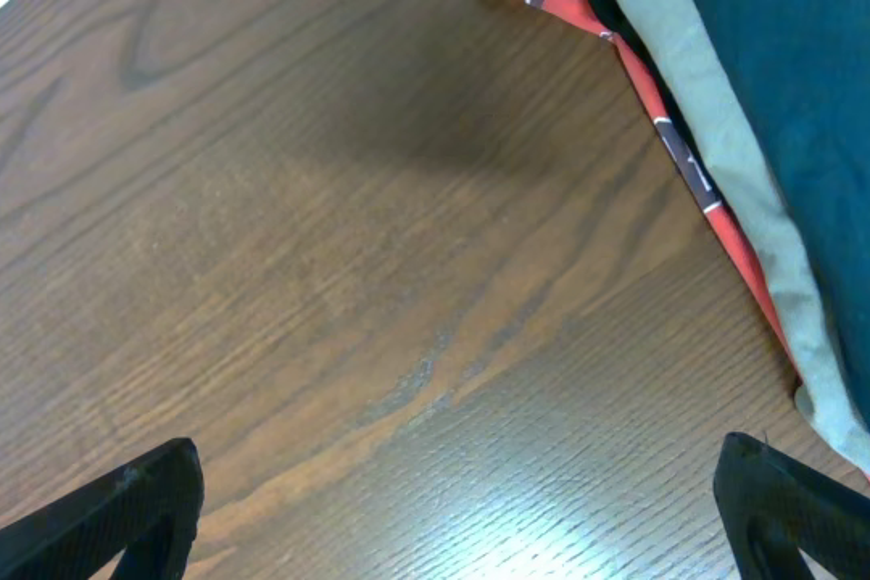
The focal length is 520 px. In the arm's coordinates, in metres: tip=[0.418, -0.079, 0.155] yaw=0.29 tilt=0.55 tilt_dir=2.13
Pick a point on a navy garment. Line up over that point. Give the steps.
Navy garment: at (851, 71)
Where the gripper would land: (509, 391)
Gap right in the image: about 0.130 m
Gap up in the image: about 0.123 m
Image right, in the arm's axes = (cos(yaw), sin(yaw)) = (cos(0.29), sin(0.29)) = (0.958, 0.286)
Image up, in the arm's axes = (-sin(yaw), cos(yaw)) = (-0.286, 0.958)
Move = gap right * image right + gap up * image up = 0.130 * (0.958, 0.286) + 0.123 * (-0.286, 0.958) = (0.089, 0.155) m
Goal = tip + move = (0.418, -0.079) + (0.089, 0.155) = (0.507, 0.076) m
Length of the move = sqrt(0.089^2 + 0.155^2) = 0.179 m
Lined up before moving (within 0.02 m)? 0.179 >= 0.02, so no
